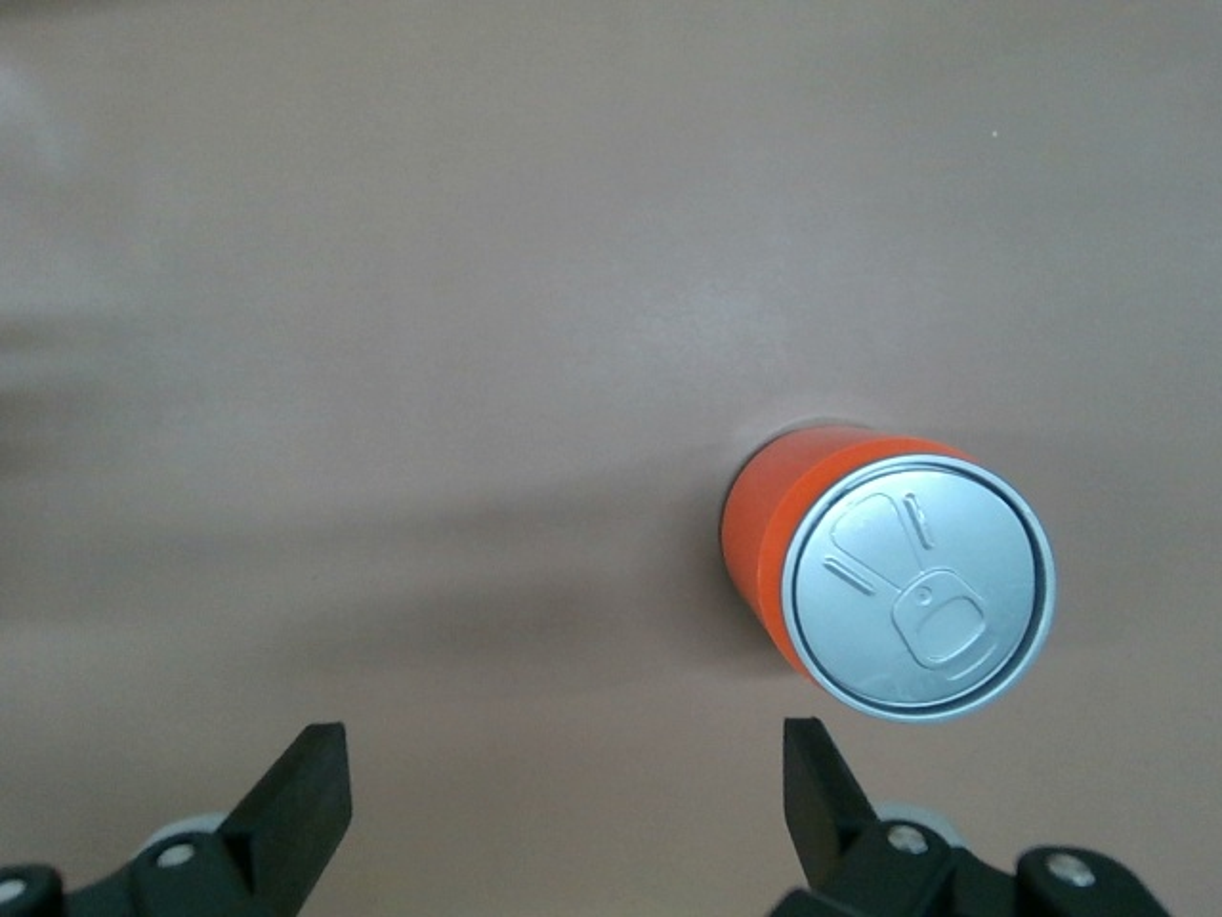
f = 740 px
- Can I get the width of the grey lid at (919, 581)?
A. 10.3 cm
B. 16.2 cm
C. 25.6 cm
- B.
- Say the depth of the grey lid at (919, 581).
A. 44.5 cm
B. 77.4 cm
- A.
